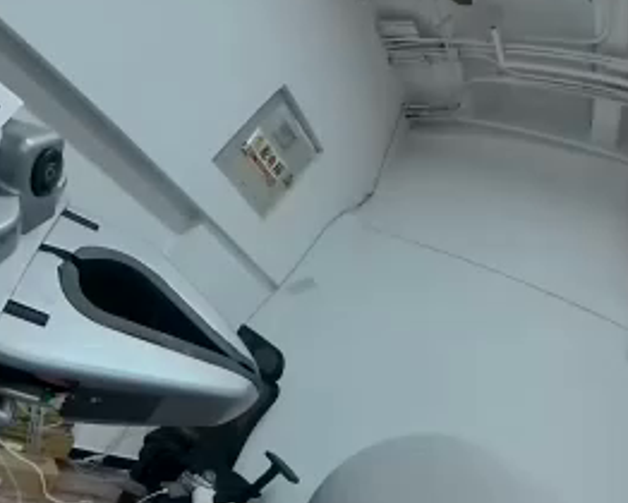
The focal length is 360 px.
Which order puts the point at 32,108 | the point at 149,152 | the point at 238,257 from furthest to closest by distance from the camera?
1. the point at 238,257
2. the point at 149,152
3. the point at 32,108

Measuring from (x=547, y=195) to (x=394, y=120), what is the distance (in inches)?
42.72

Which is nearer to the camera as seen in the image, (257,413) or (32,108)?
(32,108)

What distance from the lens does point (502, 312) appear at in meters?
1.611

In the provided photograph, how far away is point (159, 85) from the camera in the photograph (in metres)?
1.444

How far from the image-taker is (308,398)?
5.796 feet

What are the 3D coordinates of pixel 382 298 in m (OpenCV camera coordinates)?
(0.369, 0.241, 1.945)

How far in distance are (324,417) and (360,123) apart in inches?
68.19

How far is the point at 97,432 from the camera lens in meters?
1.432

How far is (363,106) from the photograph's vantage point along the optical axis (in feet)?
7.442

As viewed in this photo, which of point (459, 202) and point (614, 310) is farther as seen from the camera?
point (459, 202)

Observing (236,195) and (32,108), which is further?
(236,195)

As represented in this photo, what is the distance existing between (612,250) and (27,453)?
2795 millimetres

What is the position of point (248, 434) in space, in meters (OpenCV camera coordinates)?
(-0.325, 0.870, 1.570)

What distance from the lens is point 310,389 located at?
5.890 feet

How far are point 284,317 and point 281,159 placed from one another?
896mm

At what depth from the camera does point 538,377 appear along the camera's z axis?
1.357 metres

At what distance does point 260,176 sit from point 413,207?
93.1 centimetres

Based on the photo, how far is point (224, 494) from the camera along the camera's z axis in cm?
124.4

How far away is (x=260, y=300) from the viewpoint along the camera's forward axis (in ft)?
6.854

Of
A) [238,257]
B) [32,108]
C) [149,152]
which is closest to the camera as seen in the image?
[32,108]

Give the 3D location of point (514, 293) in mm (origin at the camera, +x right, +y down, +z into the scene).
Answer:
(960, 154, 1641)

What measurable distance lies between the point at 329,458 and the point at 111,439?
1.127 m
